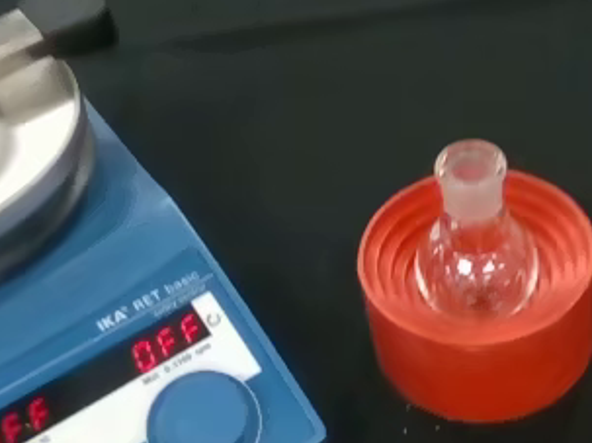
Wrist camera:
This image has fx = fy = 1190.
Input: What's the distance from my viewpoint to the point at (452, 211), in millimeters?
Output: 446 mm
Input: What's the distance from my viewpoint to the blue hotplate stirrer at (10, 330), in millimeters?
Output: 470 mm
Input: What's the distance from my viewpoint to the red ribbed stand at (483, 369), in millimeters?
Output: 445 mm
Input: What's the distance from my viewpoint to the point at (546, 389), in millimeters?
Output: 462 mm
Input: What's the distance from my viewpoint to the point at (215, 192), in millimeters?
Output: 586 mm
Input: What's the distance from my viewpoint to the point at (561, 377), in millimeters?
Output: 464 mm
